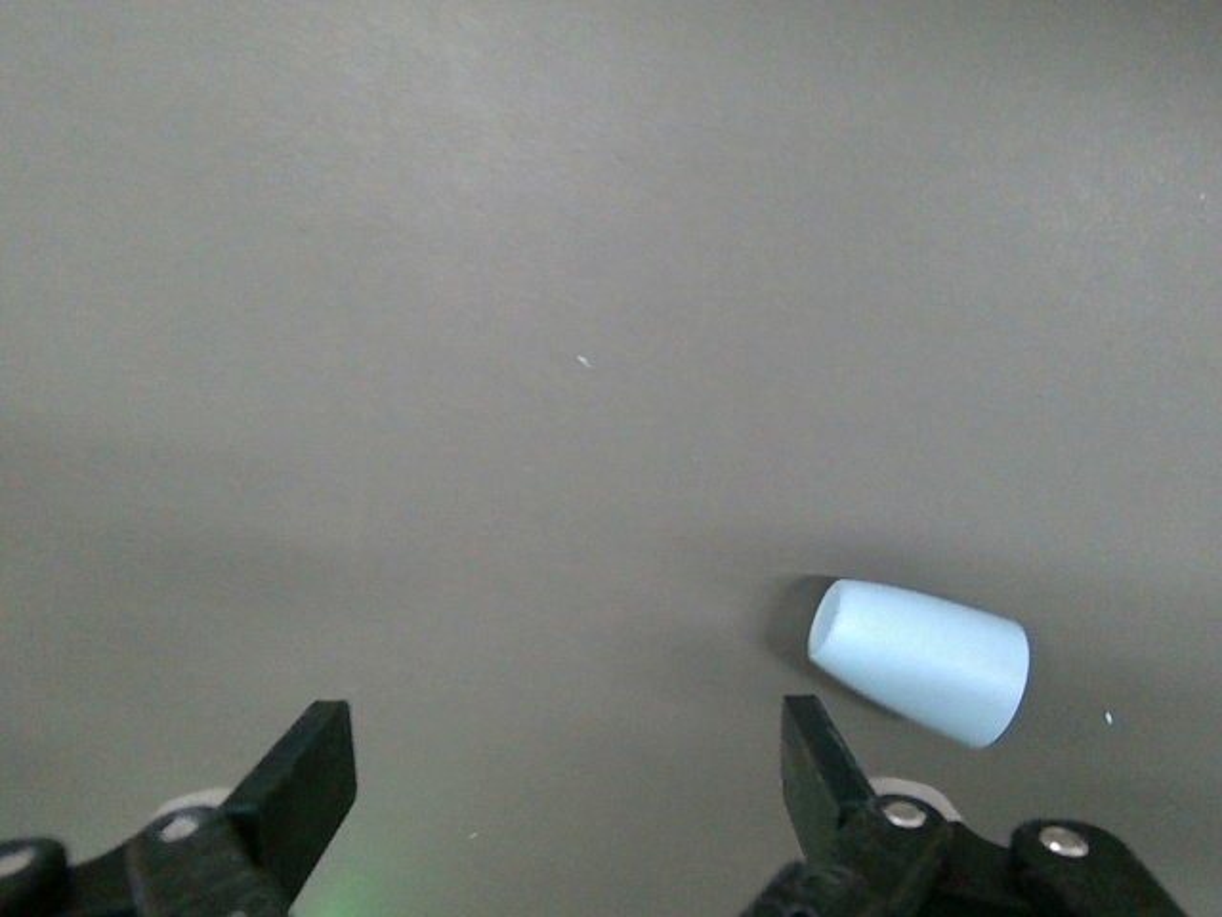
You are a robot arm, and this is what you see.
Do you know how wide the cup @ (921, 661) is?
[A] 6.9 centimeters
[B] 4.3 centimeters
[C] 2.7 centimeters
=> [A] 6.9 centimeters
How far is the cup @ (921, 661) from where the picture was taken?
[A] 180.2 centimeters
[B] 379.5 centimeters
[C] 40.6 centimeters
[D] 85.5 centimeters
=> [C] 40.6 centimeters
